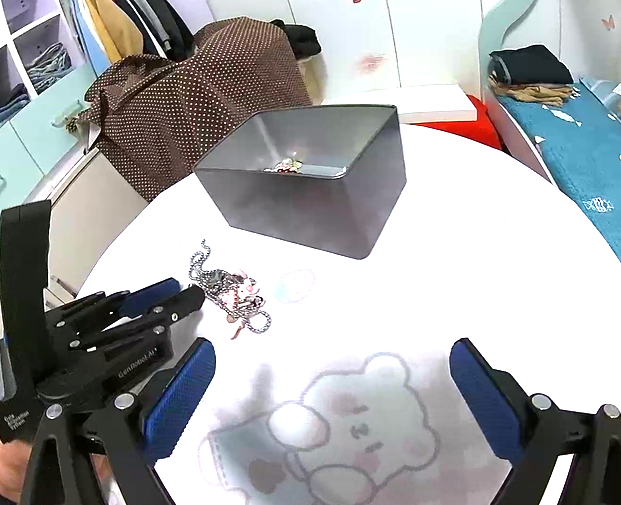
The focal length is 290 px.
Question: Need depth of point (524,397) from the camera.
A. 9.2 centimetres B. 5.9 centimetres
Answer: B

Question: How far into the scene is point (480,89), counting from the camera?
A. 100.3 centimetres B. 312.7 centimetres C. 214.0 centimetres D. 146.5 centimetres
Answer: A

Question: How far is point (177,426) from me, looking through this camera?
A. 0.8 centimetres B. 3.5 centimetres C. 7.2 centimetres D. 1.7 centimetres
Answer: C

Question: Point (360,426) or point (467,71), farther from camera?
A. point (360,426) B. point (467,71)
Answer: B

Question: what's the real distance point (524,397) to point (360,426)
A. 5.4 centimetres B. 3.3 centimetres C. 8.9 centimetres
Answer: C

